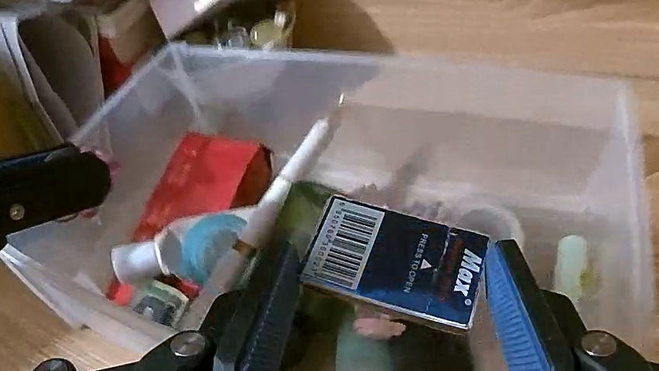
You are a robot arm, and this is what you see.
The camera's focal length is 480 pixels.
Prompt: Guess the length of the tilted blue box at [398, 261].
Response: around 4.7 centimetres

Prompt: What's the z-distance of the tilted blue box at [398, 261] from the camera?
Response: The tilted blue box at [398, 261] sits about 12.1 centimetres away.

